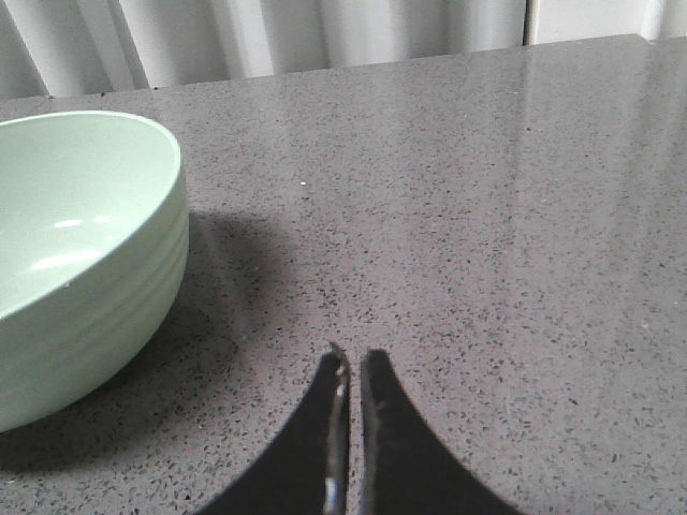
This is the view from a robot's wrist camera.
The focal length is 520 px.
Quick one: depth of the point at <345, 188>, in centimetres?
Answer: About 40.1 cm from the camera.
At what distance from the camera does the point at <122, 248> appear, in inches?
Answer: 8.1 in, roughly.
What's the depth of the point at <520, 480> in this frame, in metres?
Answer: The point at <520, 480> sits about 0.209 m away.
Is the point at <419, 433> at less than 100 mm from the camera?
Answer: yes
